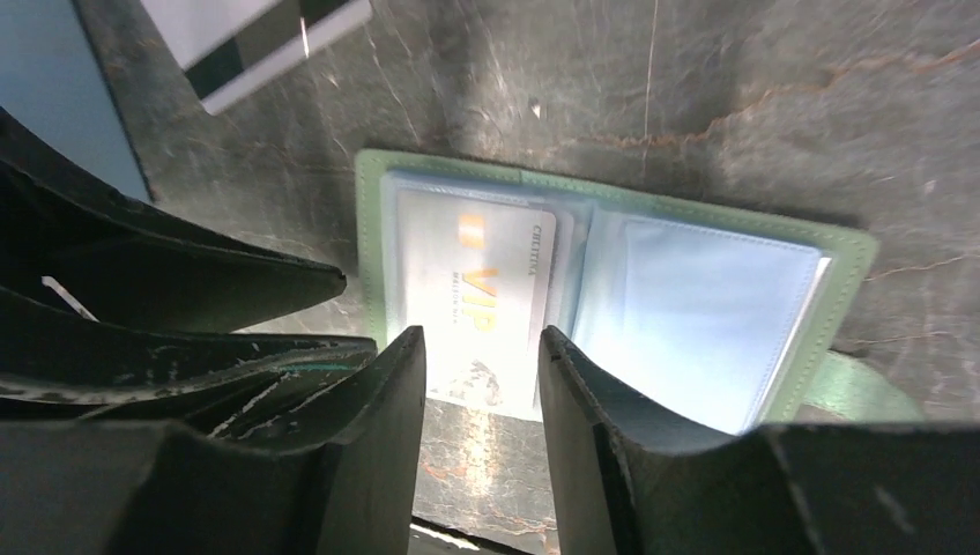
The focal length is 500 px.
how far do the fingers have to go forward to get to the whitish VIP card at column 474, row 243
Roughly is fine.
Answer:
0.03 metres
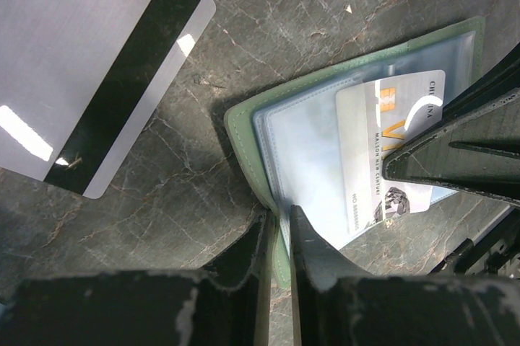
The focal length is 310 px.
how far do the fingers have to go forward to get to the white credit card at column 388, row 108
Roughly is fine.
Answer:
0.04 metres
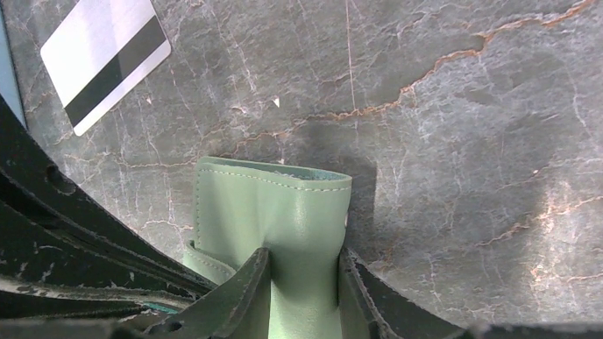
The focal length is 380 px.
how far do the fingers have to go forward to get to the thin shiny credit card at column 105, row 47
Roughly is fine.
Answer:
0.10 metres
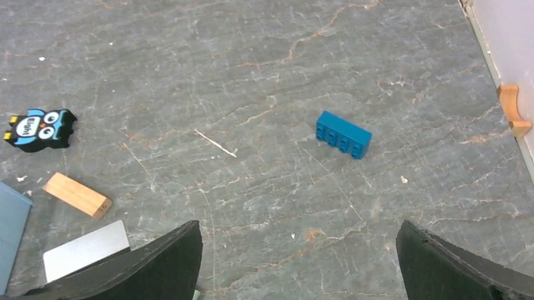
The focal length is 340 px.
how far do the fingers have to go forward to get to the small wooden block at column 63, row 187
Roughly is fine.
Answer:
0.16 metres
